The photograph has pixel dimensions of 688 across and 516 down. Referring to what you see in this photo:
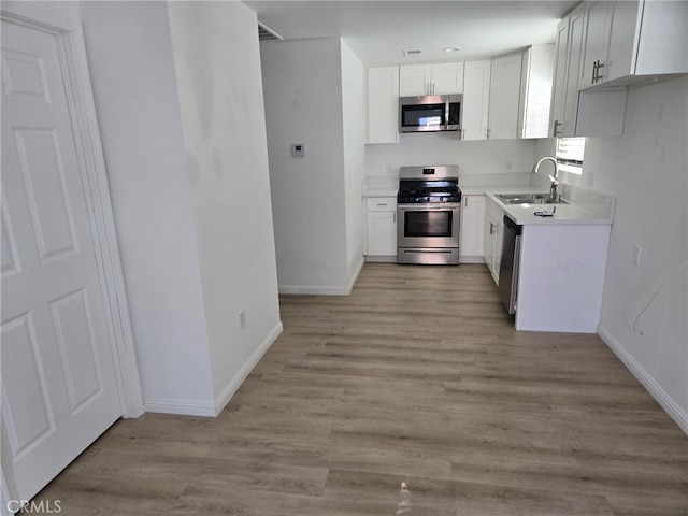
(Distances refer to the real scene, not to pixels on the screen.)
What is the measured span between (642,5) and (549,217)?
1509 mm

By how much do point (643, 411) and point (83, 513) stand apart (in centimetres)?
287

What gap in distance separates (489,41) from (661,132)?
2136mm

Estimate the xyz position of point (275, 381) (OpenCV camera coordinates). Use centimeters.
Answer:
(-45, 81, 293)

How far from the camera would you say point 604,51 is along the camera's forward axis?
2709 millimetres

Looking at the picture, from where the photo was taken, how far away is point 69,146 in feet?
6.88

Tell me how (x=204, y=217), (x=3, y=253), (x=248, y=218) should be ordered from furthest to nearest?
1. (x=248, y=218)
2. (x=204, y=217)
3. (x=3, y=253)

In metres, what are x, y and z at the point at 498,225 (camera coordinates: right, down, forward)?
(1.55, -0.33, 4.46)

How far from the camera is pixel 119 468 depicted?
2.16 m

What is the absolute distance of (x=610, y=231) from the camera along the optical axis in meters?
3.29

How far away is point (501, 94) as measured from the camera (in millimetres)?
5121

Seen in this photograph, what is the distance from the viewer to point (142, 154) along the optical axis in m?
2.23

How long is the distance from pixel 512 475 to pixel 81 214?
2.40 metres

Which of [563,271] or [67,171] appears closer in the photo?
[67,171]

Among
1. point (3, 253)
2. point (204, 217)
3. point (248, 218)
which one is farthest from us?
point (248, 218)

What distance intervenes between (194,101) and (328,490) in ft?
6.52

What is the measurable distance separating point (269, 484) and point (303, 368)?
1.10 metres

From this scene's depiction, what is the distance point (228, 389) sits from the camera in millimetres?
2699

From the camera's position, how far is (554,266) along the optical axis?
11.3 ft

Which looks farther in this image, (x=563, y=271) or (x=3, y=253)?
(x=563, y=271)

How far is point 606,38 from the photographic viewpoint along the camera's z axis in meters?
2.68

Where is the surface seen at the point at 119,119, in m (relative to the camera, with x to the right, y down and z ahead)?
(-1.12, -0.69, 2.21)
